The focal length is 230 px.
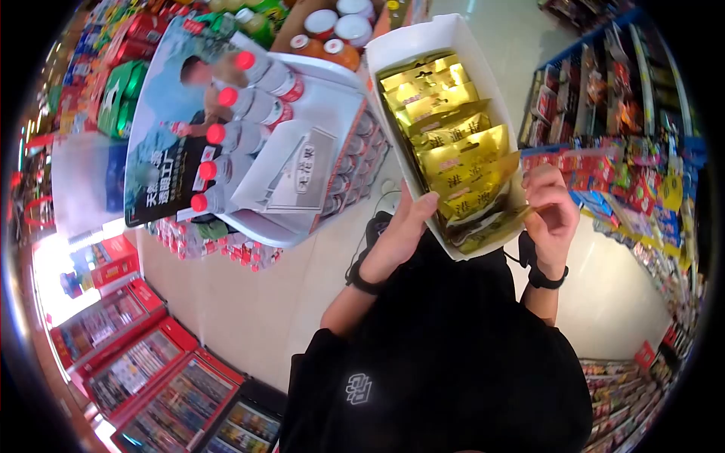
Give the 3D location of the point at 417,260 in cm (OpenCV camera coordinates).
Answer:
(8.5, 5.8, 33.2)

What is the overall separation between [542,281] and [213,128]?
563mm

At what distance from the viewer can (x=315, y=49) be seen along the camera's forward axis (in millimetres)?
404

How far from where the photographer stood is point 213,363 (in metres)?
1.984

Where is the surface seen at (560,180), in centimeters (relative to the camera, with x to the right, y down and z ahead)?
(20.6, -4.2, 16.9)

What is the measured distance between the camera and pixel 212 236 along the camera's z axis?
1.947 ft

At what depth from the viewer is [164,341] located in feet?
5.773

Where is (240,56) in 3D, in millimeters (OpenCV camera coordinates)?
(-192, -265, 264)

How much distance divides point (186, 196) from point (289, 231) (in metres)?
0.239

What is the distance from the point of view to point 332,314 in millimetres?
363

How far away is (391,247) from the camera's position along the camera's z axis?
10.18 inches

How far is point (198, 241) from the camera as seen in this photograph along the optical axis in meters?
0.770

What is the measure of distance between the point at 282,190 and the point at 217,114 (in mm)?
191

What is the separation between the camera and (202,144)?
33.4cm

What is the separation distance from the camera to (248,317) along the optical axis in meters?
1.937
